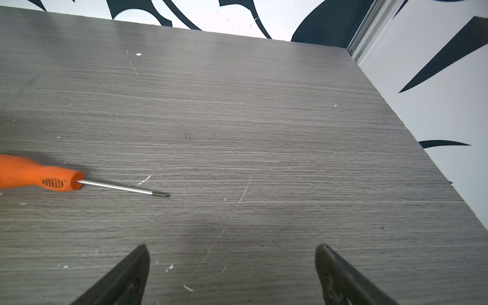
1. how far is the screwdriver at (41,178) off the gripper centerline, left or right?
left 14.9 centimetres
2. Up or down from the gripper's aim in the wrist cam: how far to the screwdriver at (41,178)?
up 1.1 centimetres
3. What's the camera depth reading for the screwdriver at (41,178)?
about 13.3 centimetres
